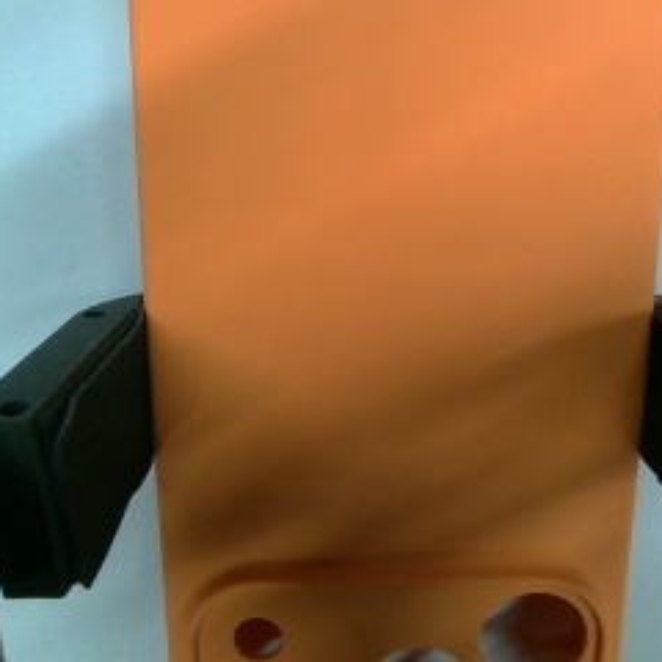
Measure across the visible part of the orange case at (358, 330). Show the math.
Physical size ≈ 7.0 cm
Endpoints: (150, 330), (646, 330)
Size in pixels = 646 − 150 = 496 px
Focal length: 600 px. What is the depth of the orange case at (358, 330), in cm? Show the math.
Depth = focal length × physical size ÷ size in pixels = 600 × 7.0 ÷ 496 = 8.5 cm
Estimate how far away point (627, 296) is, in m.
0.083
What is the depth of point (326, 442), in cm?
8.6
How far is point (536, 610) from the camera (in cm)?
9.4
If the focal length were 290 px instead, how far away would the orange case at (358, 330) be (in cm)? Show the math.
Depth = focal length × physical size ÷ size in pixels = 290 × 7.0 ÷ 496 = 4.1 cm
